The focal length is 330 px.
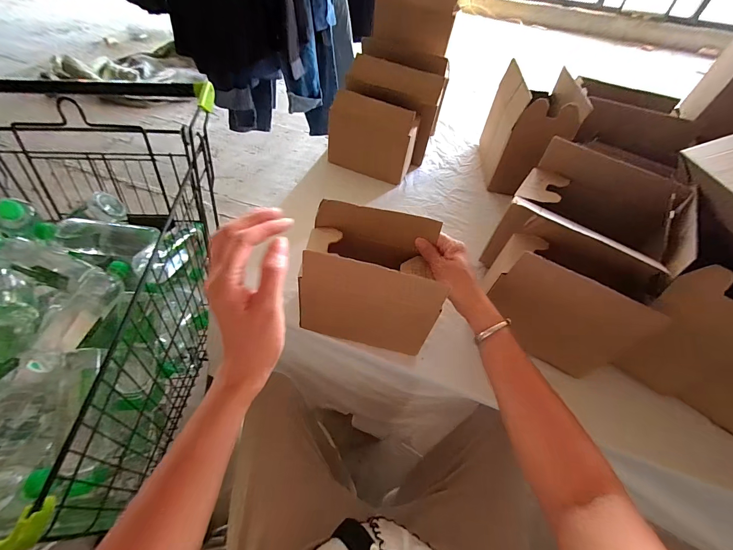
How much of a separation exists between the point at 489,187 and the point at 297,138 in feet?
5.731

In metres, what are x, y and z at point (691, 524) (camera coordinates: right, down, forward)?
(0.922, 0.706, 0.923)

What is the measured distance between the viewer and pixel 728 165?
1.606 ft

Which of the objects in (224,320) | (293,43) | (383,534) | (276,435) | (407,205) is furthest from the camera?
(293,43)

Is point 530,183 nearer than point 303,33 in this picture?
Yes

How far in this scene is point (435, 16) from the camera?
0.750 m

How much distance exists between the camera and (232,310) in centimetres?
26.8

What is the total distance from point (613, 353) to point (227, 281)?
0.540 meters

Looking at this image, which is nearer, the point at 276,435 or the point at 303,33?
the point at 276,435

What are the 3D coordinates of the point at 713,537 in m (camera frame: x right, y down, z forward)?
(0.950, 0.716, 0.890)

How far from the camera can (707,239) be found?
506 mm

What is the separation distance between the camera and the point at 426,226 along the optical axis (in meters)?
0.485

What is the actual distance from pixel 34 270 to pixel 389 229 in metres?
0.633

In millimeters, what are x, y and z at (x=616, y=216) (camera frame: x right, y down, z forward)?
(433, -101, 562)

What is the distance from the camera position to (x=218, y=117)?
2.308 metres

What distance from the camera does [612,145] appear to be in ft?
2.240

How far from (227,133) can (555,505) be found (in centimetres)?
241.8

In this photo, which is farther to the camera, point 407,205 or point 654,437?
point 407,205

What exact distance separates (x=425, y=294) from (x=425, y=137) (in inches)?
20.97

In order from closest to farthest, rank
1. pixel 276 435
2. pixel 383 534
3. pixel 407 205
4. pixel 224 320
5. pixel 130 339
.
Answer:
pixel 224 320, pixel 383 534, pixel 130 339, pixel 276 435, pixel 407 205

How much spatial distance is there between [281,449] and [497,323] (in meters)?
0.426

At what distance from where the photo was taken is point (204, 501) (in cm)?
28.4

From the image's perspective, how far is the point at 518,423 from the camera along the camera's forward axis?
1.214ft
